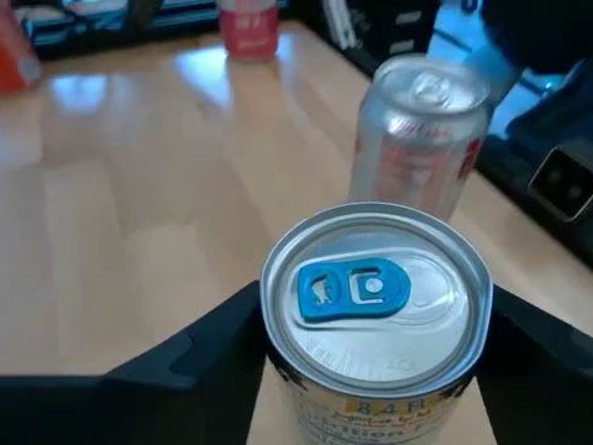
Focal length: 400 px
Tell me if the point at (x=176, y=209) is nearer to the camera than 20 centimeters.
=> No
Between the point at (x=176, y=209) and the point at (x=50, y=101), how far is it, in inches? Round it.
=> Roughly 8 inches
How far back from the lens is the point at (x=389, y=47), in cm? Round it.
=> Roughly 63 centimeters
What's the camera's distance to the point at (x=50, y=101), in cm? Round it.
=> Roughly 40 centimeters
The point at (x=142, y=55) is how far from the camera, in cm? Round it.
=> Roughly 47 centimeters
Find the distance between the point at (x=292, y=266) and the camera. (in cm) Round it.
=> Roughly 10 centimeters
